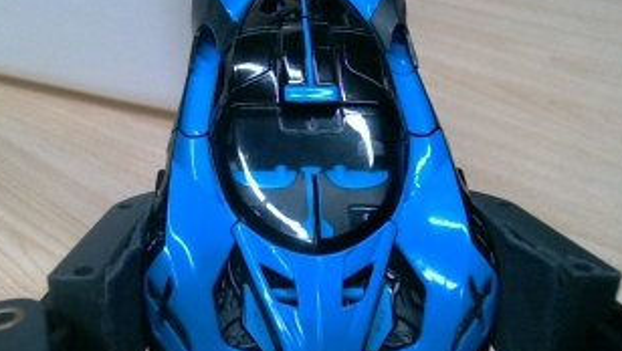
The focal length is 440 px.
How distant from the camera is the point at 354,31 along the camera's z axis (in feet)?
0.29

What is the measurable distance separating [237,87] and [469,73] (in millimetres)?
257

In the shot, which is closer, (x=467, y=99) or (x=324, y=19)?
(x=324, y=19)

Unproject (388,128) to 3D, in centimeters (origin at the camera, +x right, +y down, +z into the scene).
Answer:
(1.4, -0.8, 8.0)

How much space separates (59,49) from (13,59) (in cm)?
4.1

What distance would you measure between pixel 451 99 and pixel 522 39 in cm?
10.4

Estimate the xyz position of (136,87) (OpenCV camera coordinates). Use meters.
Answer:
(-0.101, -0.051, 0.247)

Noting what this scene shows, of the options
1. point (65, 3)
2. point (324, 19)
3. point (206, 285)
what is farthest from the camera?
point (65, 3)

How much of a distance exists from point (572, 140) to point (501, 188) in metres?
0.06

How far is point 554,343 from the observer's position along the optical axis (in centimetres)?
6.5

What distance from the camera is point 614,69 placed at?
0.32 meters

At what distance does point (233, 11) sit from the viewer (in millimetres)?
91

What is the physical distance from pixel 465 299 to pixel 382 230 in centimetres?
1.6

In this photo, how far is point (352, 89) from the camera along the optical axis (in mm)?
82

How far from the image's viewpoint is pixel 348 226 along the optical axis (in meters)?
0.07

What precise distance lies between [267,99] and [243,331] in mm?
41

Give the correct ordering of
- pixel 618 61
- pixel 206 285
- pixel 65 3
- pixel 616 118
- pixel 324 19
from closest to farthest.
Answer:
pixel 206 285, pixel 324 19, pixel 65 3, pixel 616 118, pixel 618 61

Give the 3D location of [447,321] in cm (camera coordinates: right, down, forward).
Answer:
(2.0, 2.2, 6.7)

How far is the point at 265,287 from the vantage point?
66 mm

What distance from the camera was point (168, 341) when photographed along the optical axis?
0.07 meters

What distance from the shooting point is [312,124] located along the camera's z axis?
0.259 ft

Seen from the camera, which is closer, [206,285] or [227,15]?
[206,285]
